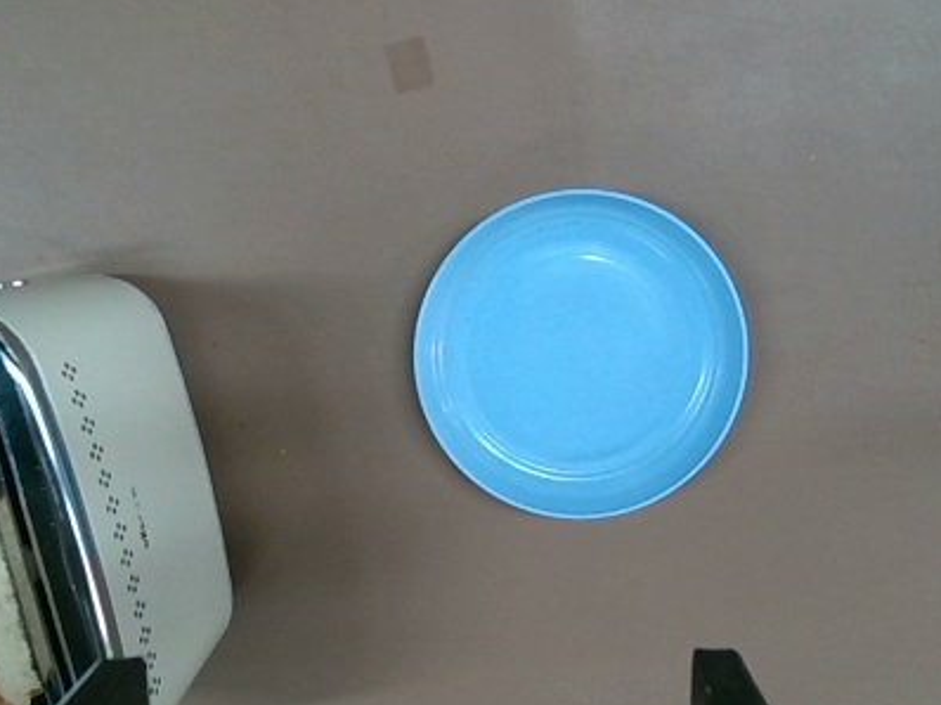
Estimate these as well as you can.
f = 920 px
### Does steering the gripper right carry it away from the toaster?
Yes

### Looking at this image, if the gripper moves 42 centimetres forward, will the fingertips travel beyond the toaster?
Yes

